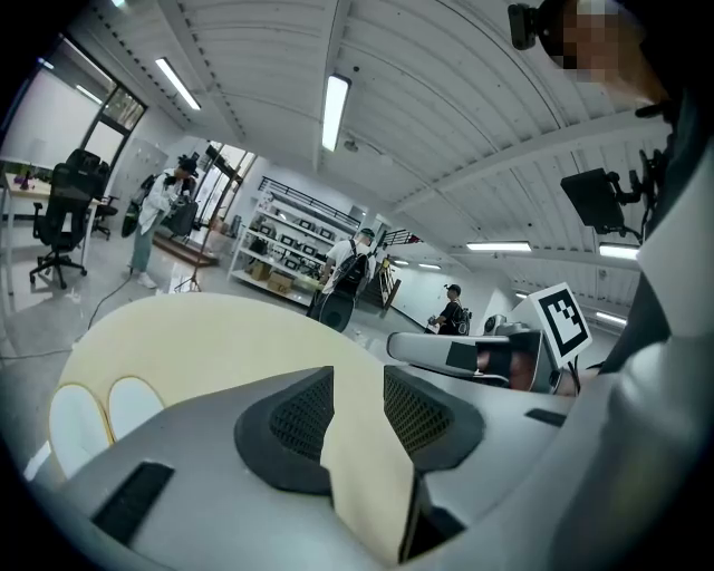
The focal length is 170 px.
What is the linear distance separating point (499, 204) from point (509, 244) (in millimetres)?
627

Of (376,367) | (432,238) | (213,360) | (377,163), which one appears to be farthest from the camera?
(432,238)

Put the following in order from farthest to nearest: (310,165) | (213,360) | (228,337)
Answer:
1. (310,165)
2. (228,337)
3. (213,360)

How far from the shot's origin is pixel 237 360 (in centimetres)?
38.5

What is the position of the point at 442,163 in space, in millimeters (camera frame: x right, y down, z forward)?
(1120, -1640, 1843)

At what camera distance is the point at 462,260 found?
4697 millimetres

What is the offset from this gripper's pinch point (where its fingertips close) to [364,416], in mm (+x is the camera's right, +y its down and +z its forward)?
(6, 309, 285)

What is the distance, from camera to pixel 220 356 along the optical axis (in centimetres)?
36.2

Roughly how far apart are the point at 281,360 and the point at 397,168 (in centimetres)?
302.4

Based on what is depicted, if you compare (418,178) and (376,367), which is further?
(418,178)

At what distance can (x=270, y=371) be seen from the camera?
1.365 ft

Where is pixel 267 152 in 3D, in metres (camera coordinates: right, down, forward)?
(-2.059, -2.986, 2.924)

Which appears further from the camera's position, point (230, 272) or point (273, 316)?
point (230, 272)

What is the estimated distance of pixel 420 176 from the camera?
2352mm

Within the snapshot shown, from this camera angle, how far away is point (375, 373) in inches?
25.34

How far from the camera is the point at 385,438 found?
335 millimetres

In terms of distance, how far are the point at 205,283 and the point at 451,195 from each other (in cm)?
421.9

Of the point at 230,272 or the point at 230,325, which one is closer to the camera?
the point at 230,325

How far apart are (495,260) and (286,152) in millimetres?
5667

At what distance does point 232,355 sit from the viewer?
394 millimetres

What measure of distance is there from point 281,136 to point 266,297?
314.7 cm

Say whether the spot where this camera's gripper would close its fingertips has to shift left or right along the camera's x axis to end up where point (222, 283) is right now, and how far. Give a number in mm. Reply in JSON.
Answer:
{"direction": "left", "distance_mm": 2362}

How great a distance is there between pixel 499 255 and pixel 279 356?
154.49 inches

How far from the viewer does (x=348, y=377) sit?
555 millimetres

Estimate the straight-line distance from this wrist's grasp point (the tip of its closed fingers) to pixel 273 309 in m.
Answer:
0.830

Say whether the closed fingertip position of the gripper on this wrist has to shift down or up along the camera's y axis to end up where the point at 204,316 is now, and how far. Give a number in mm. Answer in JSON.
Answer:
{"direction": "down", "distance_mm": 56}

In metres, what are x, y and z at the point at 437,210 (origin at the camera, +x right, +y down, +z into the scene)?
(1.580, -1.502, 3.041)
